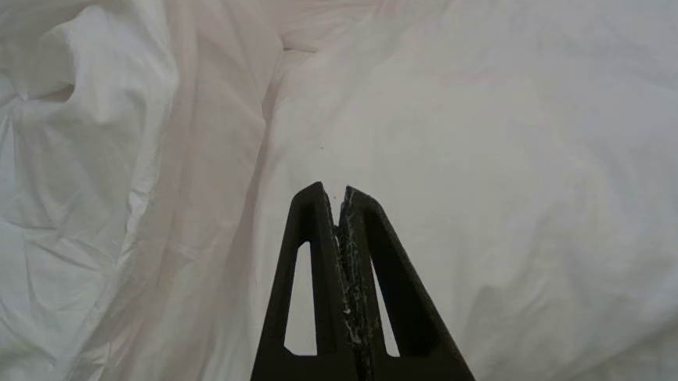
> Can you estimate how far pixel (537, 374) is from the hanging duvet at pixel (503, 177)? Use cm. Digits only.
13.4
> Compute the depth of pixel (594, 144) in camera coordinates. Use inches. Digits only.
14.9
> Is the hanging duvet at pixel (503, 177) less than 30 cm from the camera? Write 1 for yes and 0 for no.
0
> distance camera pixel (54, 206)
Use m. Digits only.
0.253
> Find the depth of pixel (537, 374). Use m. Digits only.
0.336
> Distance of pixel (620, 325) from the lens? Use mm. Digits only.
340
